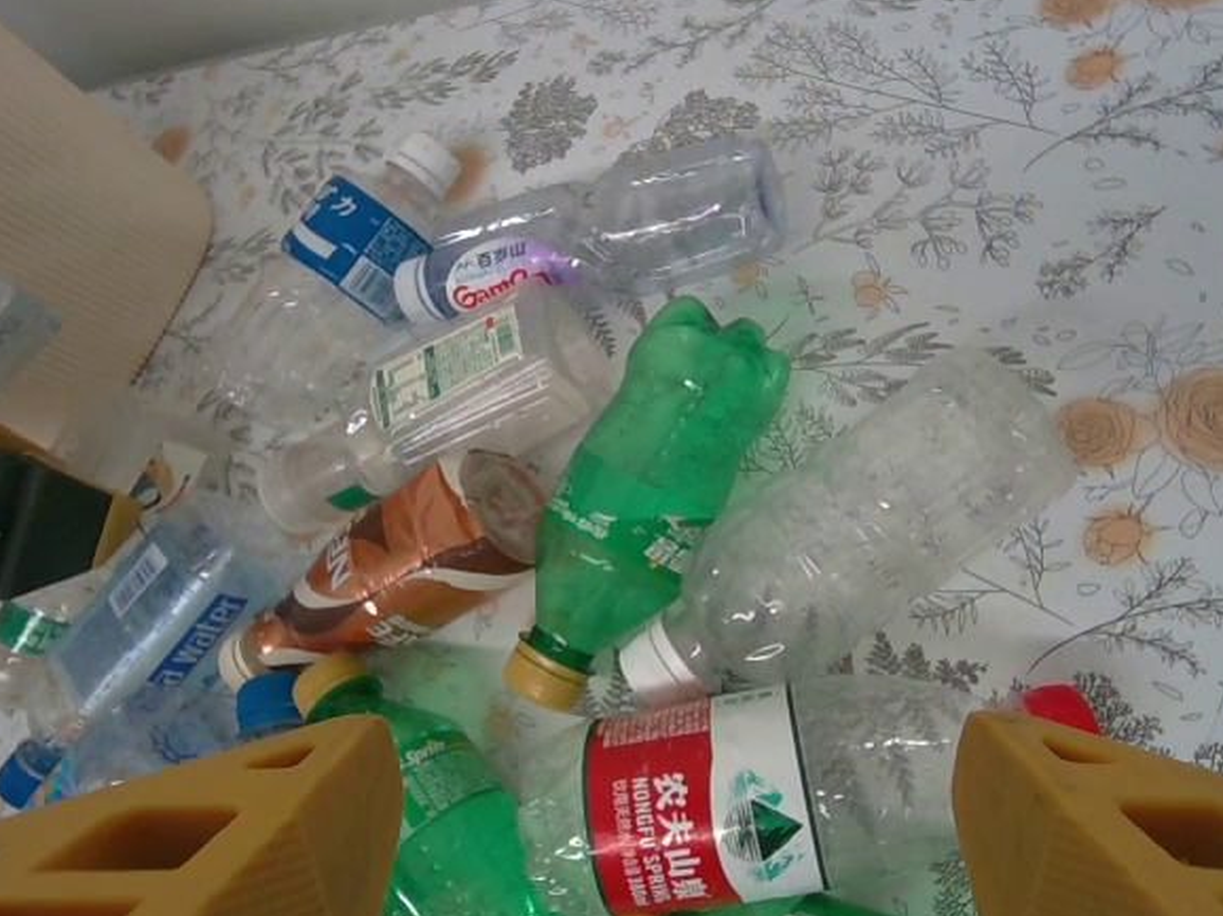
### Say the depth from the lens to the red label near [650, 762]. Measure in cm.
24.7 cm

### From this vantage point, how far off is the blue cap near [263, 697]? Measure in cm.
34.7 cm

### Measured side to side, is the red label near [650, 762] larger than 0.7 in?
yes

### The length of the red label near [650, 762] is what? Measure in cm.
5.6 cm

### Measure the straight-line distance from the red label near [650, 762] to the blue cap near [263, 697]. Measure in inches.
7.6 in

